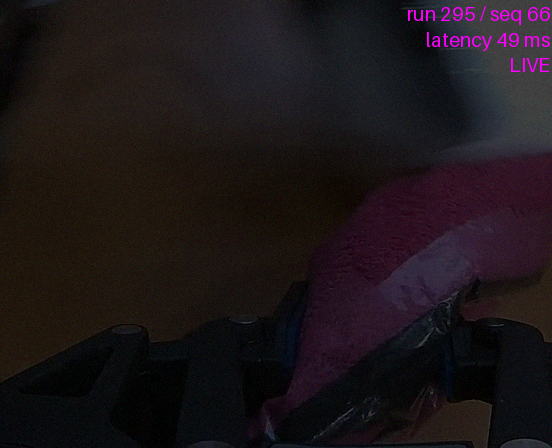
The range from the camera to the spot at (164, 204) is 23.8cm.
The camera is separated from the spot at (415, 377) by 10.0cm.
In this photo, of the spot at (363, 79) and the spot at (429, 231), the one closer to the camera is the spot at (429, 231).
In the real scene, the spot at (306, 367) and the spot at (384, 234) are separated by 3.4cm, point to point.
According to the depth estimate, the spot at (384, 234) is 11.5cm from the camera.
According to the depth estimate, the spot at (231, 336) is 9.4cm from the camera.
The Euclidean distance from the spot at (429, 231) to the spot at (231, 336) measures 5.0cm.
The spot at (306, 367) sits 10.2cm from the camera.
